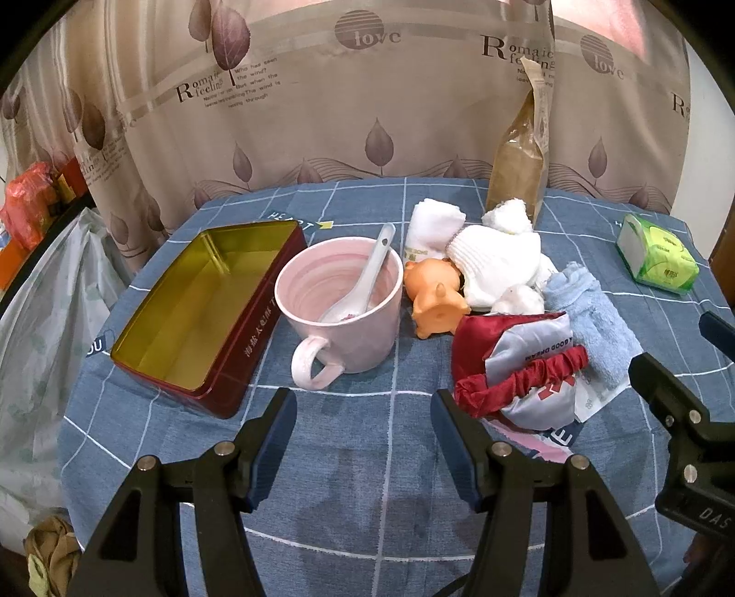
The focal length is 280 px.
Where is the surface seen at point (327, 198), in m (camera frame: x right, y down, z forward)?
(-0.060, -0.202, 0.449)

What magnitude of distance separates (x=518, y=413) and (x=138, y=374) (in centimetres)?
32.7

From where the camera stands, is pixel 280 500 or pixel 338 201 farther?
pixel 338 201

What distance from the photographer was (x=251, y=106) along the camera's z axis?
379mm

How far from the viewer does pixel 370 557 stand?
0.13 metres

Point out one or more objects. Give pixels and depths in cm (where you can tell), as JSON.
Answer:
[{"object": "orange squeaky toy", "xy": [437, 297], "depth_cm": 22.0}, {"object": "green tissue pack", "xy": [658, 257]}, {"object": "folded light blue towel", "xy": [588, 317], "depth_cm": 18.5}, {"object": "open red tin", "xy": [201, 302], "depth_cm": 32.7}, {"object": "white spoon", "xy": [367, 270], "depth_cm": 22.7}, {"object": "tall brown snack bag", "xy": [523, 156], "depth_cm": 26.4}]

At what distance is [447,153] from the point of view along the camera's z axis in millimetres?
431

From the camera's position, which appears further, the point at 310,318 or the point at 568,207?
the point at 568,207

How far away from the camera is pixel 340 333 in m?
0.18

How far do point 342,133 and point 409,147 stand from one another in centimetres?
12.4

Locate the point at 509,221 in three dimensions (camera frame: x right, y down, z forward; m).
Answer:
(0.172, -0.112, 0.285)

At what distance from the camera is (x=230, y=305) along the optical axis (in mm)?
316

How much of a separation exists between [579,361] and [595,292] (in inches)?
2.80

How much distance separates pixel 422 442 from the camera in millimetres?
185

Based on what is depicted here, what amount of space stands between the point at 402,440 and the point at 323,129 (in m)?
0.49

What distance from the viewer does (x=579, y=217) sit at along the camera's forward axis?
1.142ft

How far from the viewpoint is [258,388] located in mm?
237

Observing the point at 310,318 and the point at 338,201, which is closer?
the point at 310,318
